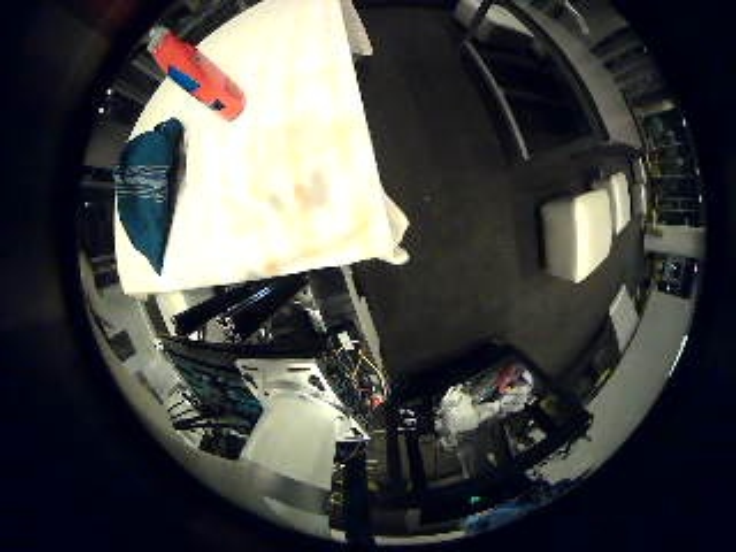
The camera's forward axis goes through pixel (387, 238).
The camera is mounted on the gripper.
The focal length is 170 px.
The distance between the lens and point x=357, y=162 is 19.8 centimeters.
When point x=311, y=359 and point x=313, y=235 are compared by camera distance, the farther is point x=313, y=235.
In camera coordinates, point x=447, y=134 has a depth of 83.6 centimeters.
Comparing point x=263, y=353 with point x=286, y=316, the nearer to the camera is point x=263, y=353.
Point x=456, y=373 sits 75.4 centimeters from the camera.
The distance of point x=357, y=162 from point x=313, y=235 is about 10.3 centimeters.
